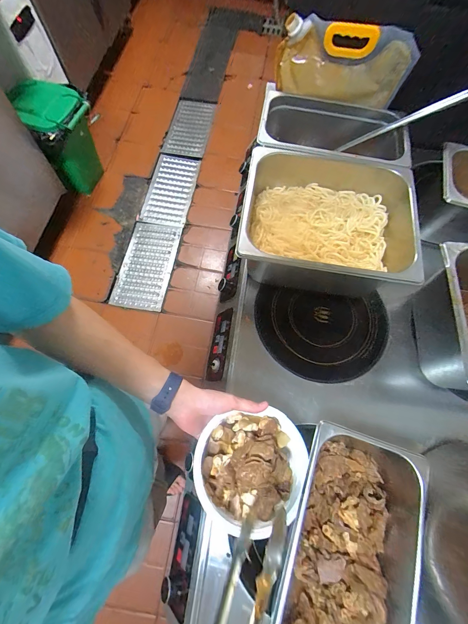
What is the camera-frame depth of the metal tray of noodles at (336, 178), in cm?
56.5
